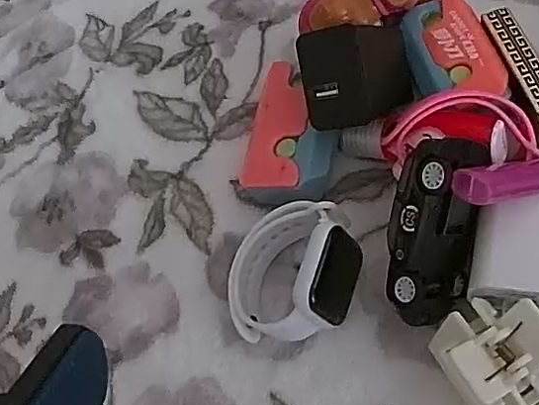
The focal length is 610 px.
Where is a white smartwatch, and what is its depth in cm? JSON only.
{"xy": [331, 260], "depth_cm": 24.2}
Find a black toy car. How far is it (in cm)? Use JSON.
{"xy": [430, 225], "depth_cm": 22.8}
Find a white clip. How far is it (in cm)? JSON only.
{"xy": [496, 367], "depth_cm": 19.3}
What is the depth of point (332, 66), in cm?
25.7
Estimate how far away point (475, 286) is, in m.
0.227
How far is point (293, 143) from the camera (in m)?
0.280
